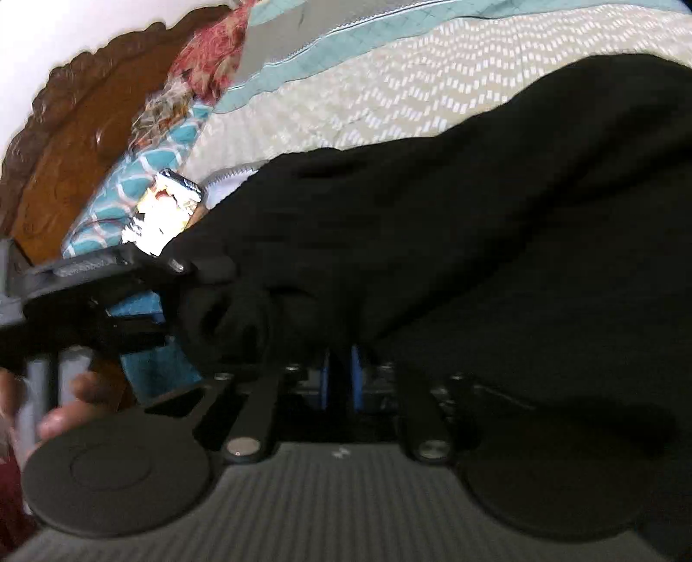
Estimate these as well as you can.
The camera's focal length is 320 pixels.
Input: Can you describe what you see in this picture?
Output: A large black cloth is spread on a bed with a patterned cover, with black gripper parts in front, a hand holding a device at the left, and pillows and a carved headboard behind.
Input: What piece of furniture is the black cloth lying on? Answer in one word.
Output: Bed
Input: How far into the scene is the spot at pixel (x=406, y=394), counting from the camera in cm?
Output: 8.0 cm.
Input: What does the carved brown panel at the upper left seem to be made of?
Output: It seems to be made of wood.
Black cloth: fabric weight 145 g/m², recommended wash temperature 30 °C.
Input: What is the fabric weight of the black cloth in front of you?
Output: 145 g/m²
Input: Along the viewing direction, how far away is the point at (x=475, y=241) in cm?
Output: 12.1 cm.
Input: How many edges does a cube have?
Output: 12 edges
